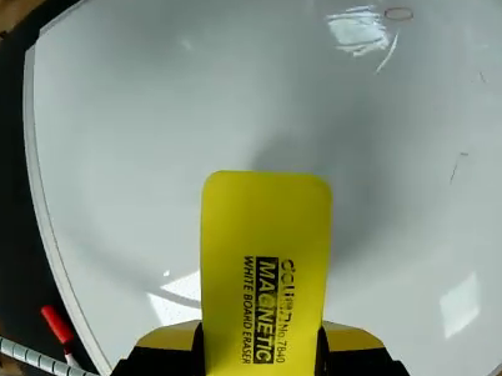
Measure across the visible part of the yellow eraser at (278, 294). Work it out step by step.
True span ~ 4.3 cm
Endpoints: (201, 292), (324, 296)
Apparent span = sqrt((324 - 201)**2 + (296 - 292)**2) = 123 px
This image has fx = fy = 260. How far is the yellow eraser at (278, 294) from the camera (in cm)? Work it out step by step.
Distance = focal length * true span / apparent span = 260 * 4.3 / 123 = 9.1 cm
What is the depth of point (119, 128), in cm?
17.3
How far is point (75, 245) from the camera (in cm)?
17.3
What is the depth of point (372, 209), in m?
0.18
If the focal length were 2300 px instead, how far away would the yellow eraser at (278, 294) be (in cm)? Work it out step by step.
Distance = focal length * true span / apparent span = 2300 * 4.3 / 123 = 80.4 cm
